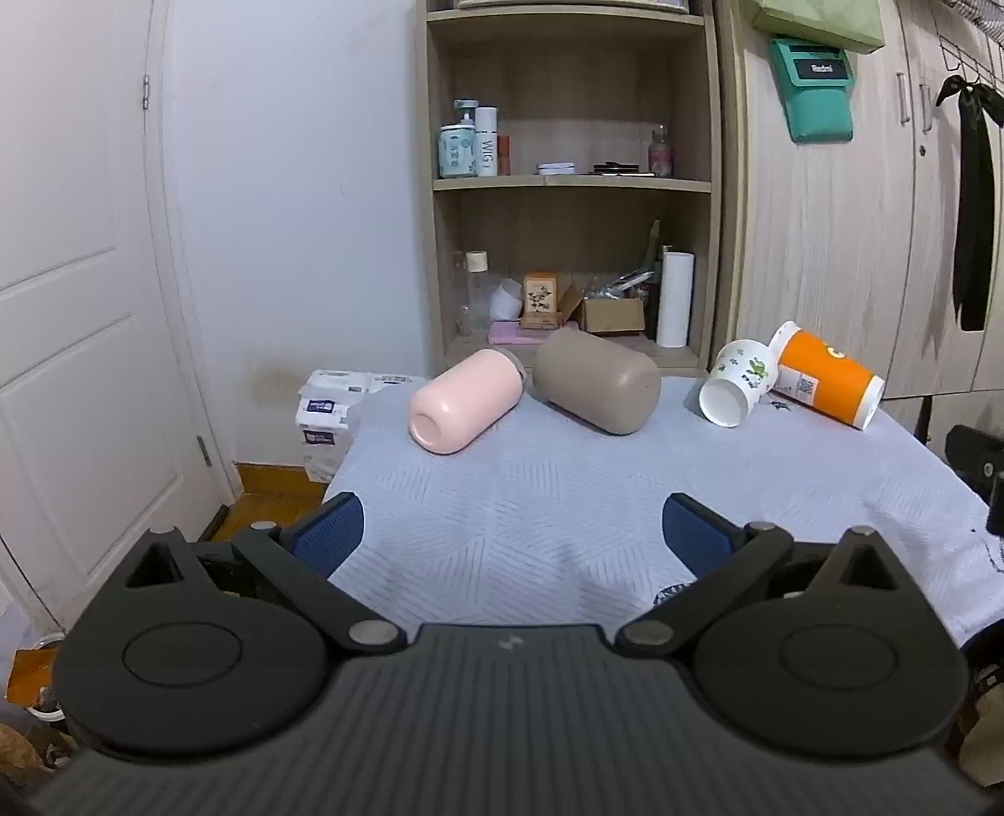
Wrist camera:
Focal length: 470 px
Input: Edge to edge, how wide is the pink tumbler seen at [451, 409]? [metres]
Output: Approximately 0.060 m.
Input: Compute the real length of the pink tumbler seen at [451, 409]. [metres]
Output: I make the pink tumbler seen at [451, 409] about 0.119 m.
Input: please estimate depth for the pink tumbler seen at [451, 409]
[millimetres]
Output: It's about 373 mm away.
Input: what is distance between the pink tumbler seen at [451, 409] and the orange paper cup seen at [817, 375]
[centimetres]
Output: About 37.4 cm, straight-line.
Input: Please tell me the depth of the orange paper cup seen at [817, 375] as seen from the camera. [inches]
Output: The depth is 16.4 in.
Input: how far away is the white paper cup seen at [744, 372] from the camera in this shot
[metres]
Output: Roughly 0.407 m from the viewpoint.
